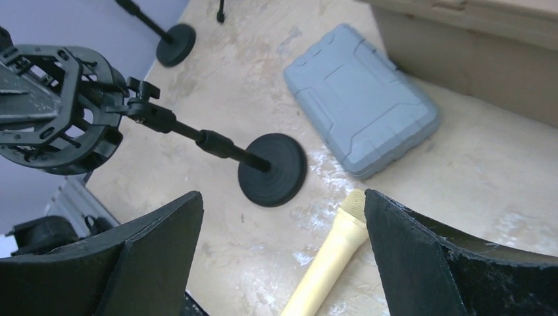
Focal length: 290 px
If a perception system reported the microphone at column 347, row 236's side relative to the gripper in the camera view with left and right swapped by a bug, which side would it report, right or left?
Left.

In the camera image, which side of the microphone at column 347, row 236, right or left, is the one farther from the gripper?
Right.

